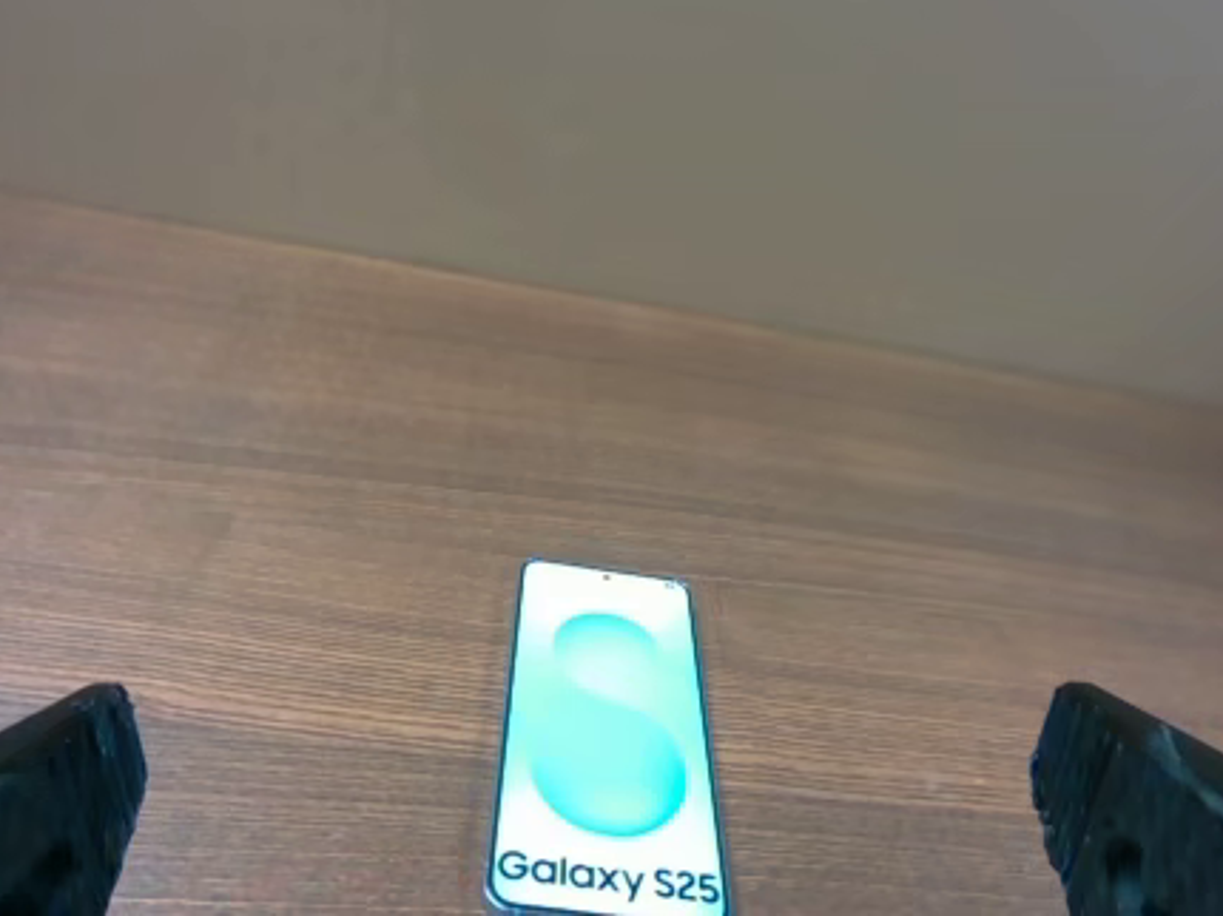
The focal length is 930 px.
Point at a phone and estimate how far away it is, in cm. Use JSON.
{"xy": [610, 849], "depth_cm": 26.7}
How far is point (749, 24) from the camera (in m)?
0.549
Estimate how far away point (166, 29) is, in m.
0.535
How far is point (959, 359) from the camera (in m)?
0.669
